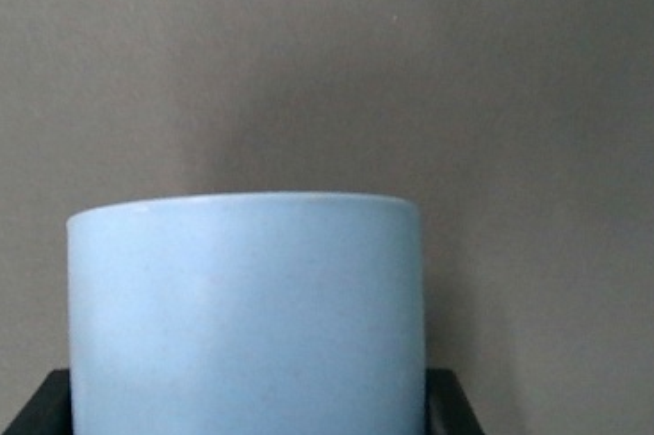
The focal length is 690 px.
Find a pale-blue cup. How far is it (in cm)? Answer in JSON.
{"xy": [248, 327], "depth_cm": 11.7}
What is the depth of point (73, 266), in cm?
13.4
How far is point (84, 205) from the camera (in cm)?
23.2
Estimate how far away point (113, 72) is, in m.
0.23
